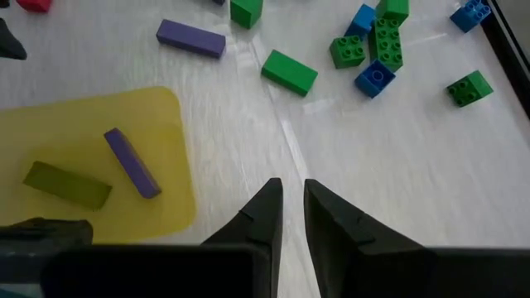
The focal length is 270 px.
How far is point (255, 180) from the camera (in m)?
0.30
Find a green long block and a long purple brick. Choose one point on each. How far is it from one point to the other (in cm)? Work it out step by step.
Green long block: pixel (74, 187), depth: about 25.3 cm
Long purple brick: pixel (147, 187), depth: about 26.1 cm
Offset in the image plane: about 6.7 cm
Depth offset = 26.1 - 25.3 = 0.8 cm
Distance = sqrt(offset in the image plane^2 + depth offset^2) = sqrt(6.7^2 + 0.8^2) = 6.7 cm
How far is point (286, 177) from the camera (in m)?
0.30
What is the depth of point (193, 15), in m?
0.33
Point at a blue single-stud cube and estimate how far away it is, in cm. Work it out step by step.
Location: (374, 79)
Opposite edges: (362, 91), (386, 67)
Apparent size = sqrt((386 - 362)^2 + (91 - 67)^2) = 34 px
Real size: about 3.8 cm
Depth = focal length * real size / apparent size = 270 * 3.8 / 34 = 30.2 cm
